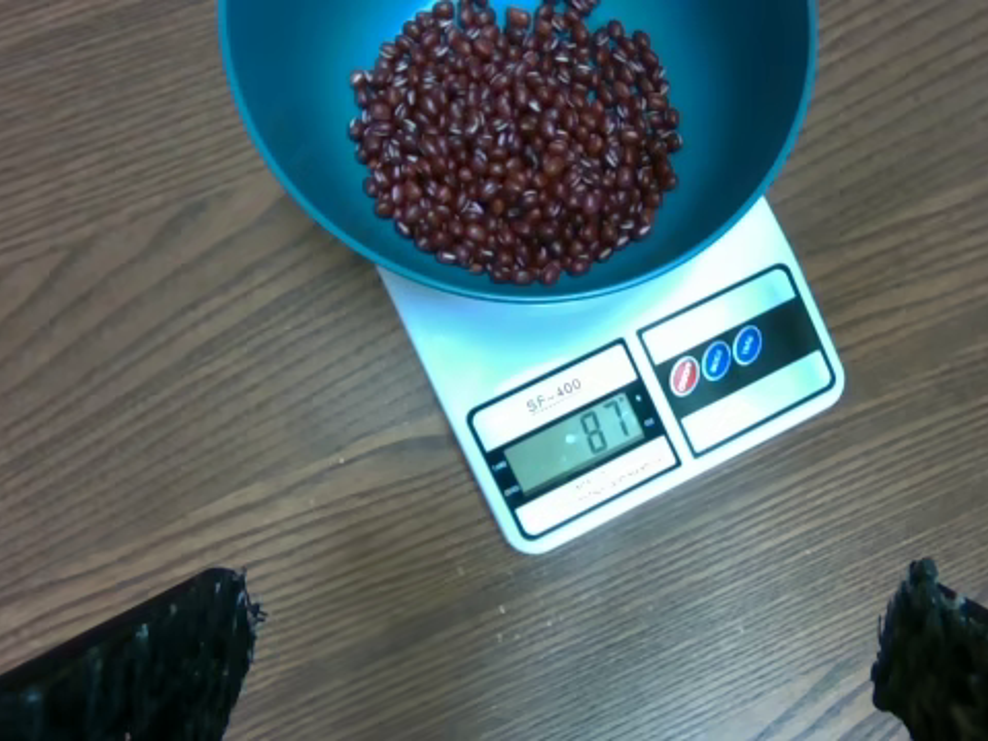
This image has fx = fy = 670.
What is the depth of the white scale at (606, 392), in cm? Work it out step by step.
Actual size ≈ 15.0 cm
Opposite edges: (449, 417), (793, 258)
Apparent size = √((793 - 449)² + (417 - 258)²) = 379 px
Depth = focal length · actual size / apparent size = 670 · 15.0 / 379 = 26.5 cm
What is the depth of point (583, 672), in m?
0.27
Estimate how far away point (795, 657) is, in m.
0.28
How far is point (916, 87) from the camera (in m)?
0.31
